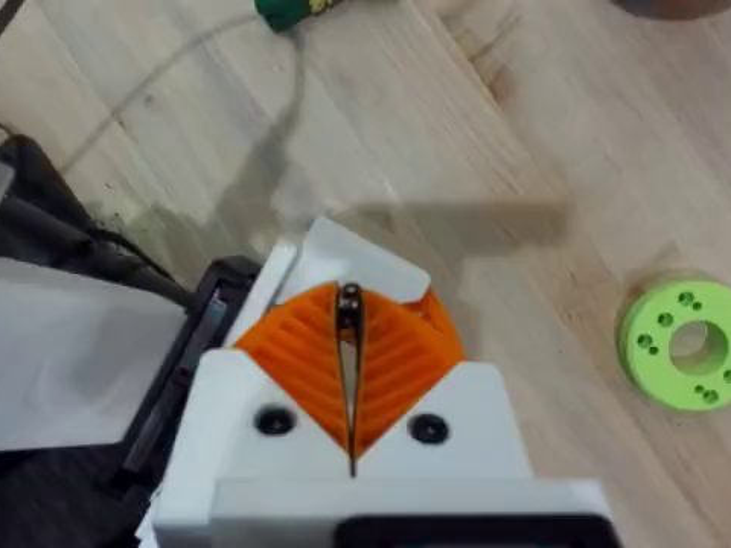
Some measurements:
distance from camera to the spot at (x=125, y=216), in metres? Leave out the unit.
0.407
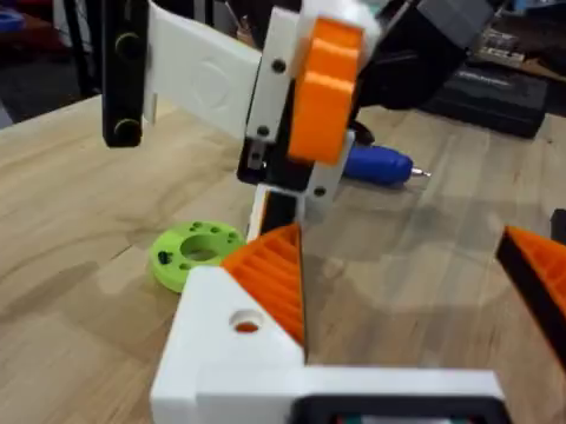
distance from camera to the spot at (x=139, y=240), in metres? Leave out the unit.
0.437
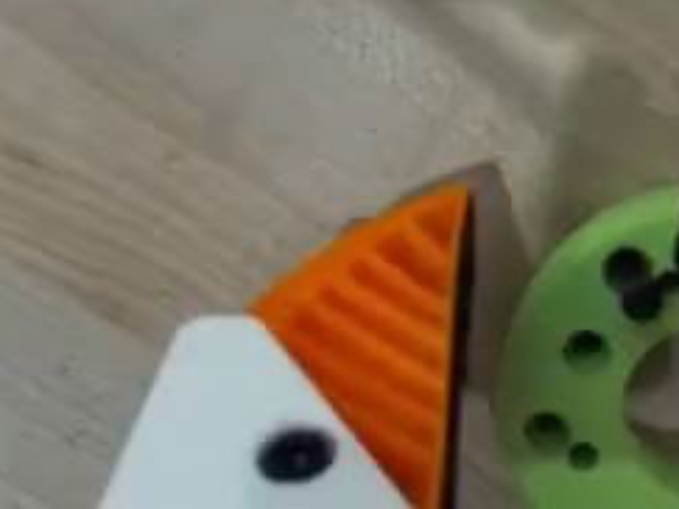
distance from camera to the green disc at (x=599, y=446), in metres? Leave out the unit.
0.214
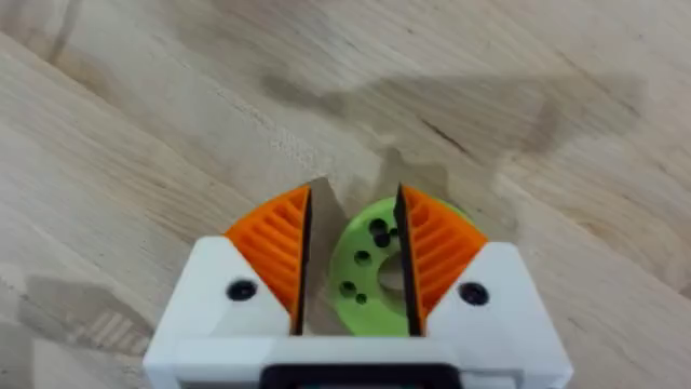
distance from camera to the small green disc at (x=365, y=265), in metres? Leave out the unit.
0.216
